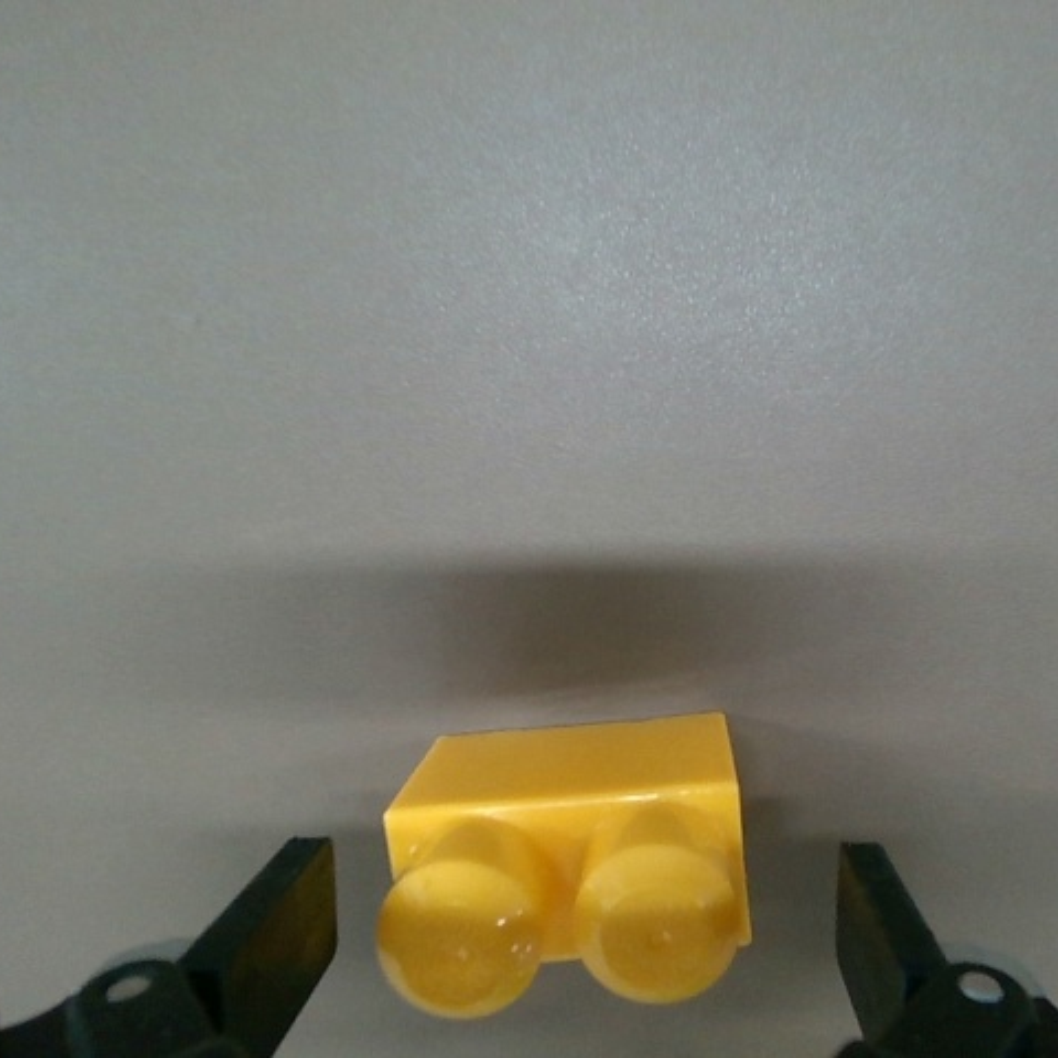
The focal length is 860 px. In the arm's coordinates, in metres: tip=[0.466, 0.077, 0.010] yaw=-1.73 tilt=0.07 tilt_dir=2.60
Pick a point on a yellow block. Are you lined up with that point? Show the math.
Yellow block: pixel (571, 860)
Spot straight below the gripper: (590, 861)
Gap right in the image: about -0.002 m
Gap up in the image: about 0.011 m
Image right, in the arm's axes = (cos(yaw), sin(yaw)) = (cos(-1.73), sin(-1.73)) = (-0.159, -0.987)
Image up, in the arm's axes = (-sin(yaw), cos(yaw)) = (0.987, -0.159)
Move = gap right * image right + gap up * image up = -0.002 * (-0.159, -0.987) + 0.011 * (0.987, -0.159) = (0.011, 0.000) m
New position = tip + move = (0.466, 0.077) + (0.011, 0.000) = (0.477, 0.077) m
Distance to move = sqrt(0.011^2 + 0.000^2) = 0.011 m
Lined up (within 0.02 m)? 0.011 < 0.02, so yes
